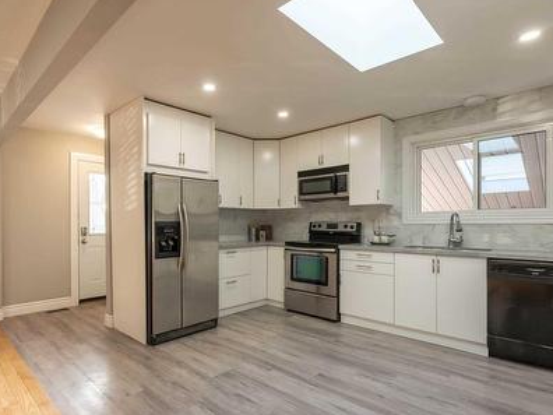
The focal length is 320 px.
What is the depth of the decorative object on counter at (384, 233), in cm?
385.3
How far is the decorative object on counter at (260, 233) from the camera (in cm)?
496.7
